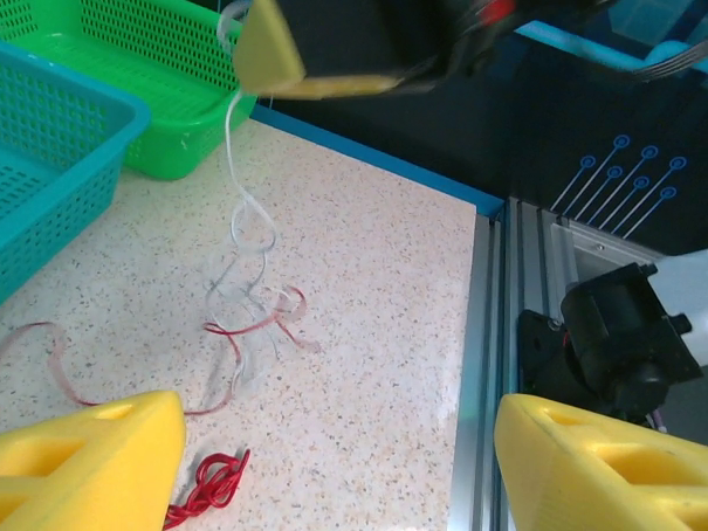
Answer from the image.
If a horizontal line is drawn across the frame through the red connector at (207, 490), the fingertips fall above it.
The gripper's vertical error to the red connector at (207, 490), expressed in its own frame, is 7.8 in down.
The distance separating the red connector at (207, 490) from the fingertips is 9.7 in.
